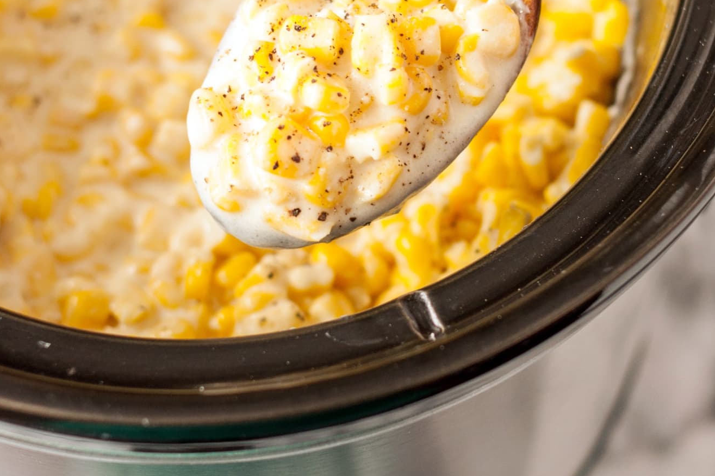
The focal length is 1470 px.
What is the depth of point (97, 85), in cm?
27.3
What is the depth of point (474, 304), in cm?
18.7
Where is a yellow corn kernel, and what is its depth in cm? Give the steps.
Location: (315, 37)
Edges: (279, 33), (349, 41)
Span in pixels = sqrt((349 - 279)^2 + (41 - 33)^2) = 70 px
Actual span: about 1.0 cm
Depth = focal length * actual span / span in pixels = 1470 * 1.0 / 70 = 21.0 cm
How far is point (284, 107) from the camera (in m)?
0.207
